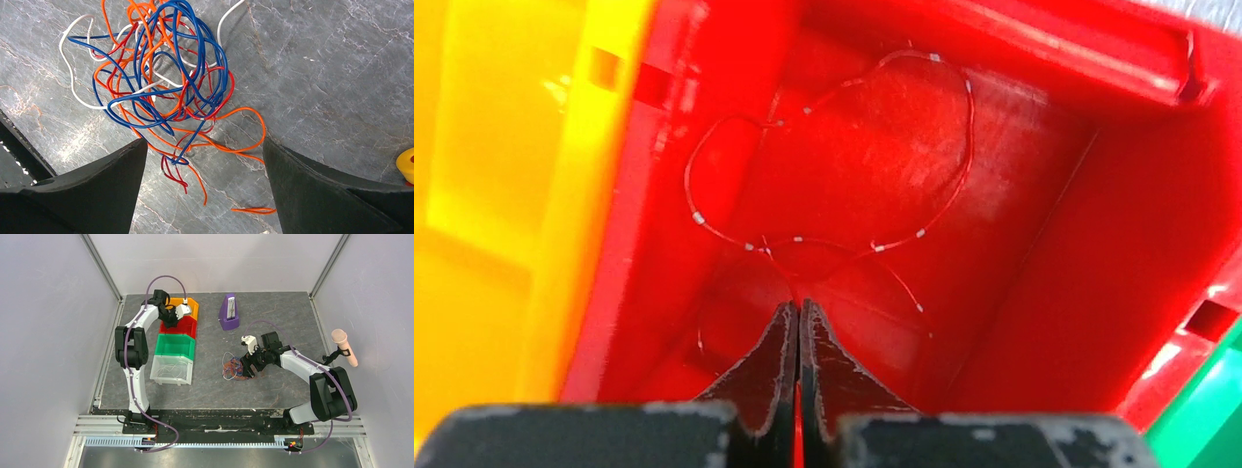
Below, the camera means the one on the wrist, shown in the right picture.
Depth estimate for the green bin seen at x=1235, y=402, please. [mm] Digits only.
96
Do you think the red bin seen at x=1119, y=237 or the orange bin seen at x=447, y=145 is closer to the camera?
red bin
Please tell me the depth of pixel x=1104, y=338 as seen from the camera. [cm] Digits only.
11.1
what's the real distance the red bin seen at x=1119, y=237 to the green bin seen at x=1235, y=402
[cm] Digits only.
4.1
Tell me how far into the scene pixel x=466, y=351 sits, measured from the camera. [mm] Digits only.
161
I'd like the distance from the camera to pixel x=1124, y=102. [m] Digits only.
0.121
